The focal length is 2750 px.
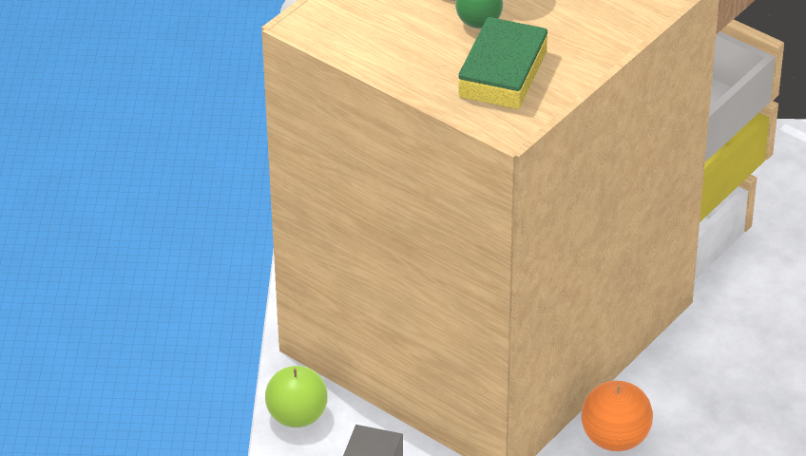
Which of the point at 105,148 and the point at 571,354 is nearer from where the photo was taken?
the point at 571,354

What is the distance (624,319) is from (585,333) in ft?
0.252

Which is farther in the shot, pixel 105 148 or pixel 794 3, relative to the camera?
pixel 105 148

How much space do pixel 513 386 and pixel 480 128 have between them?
0.965ft

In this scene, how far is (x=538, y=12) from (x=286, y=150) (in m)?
0.277

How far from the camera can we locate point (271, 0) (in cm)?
432.7

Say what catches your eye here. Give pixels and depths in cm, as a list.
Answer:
- sponge (503, 63): 247.5 cm

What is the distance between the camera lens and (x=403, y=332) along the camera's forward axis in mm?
2679

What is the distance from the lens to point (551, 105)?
2474 mm

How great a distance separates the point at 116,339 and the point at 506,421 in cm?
122.5

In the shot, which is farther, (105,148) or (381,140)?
(105,148)

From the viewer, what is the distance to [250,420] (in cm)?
365.7

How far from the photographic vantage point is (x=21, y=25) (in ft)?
14.063

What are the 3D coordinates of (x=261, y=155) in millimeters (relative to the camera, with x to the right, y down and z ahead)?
(-208, -107, 4054)

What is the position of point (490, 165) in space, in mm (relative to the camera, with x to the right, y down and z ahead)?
(78, -55, 2449)

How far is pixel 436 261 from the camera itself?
2.580 metres

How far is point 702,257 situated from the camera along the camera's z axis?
2.895 m

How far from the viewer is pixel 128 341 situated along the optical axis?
376.9cm
